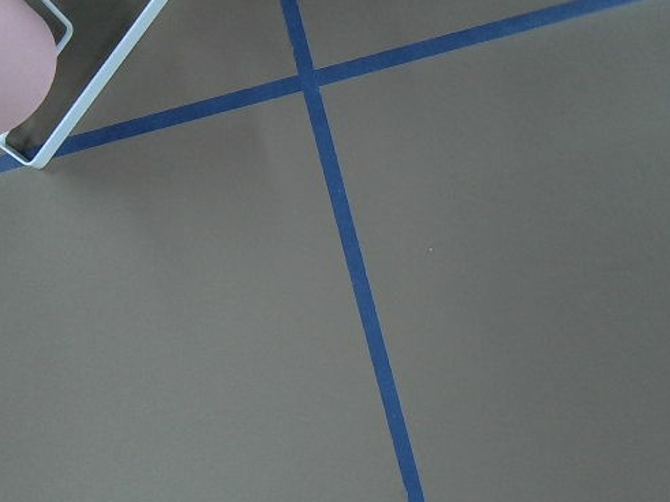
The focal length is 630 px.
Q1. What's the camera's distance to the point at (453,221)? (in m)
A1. 0.377 meters

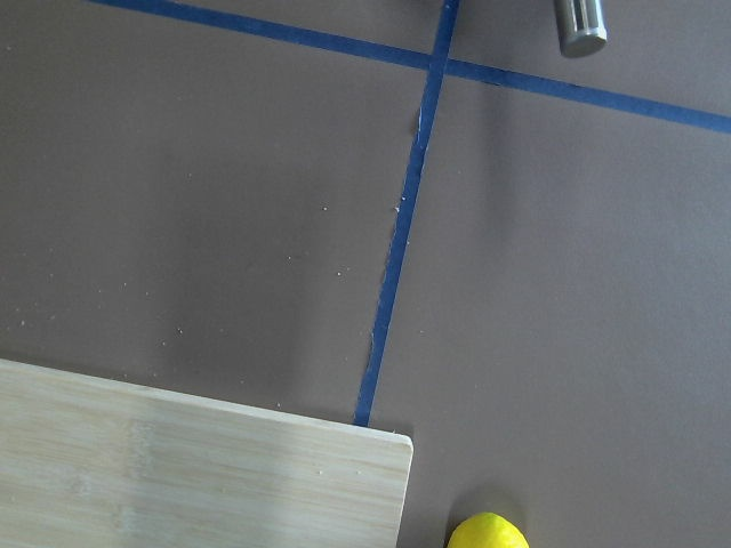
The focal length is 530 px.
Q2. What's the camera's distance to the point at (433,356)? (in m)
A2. 0.344 meters

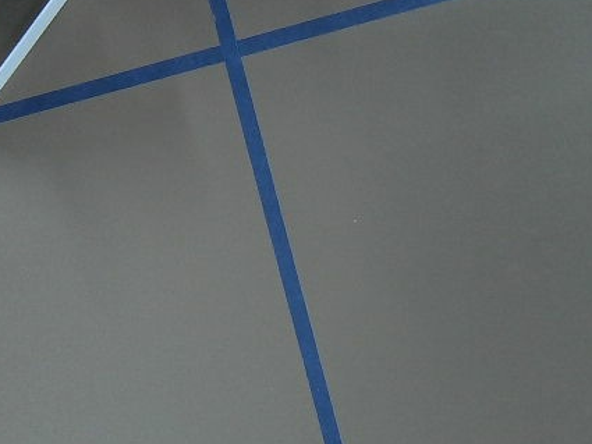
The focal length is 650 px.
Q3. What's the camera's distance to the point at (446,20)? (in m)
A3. 0.385 meters

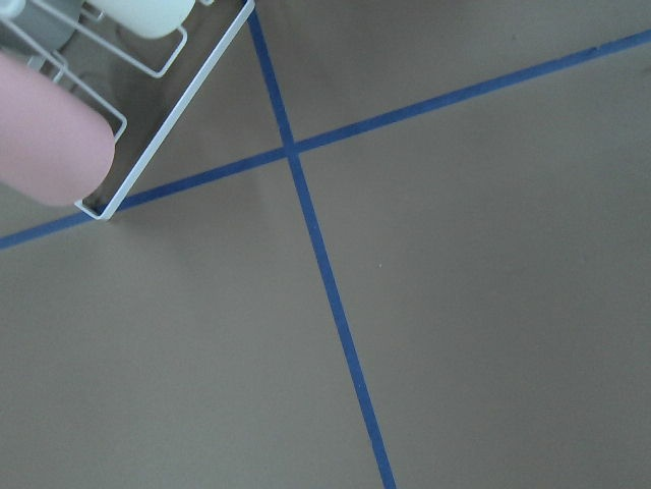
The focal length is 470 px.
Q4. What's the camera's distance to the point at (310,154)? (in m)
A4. 0.403 meters

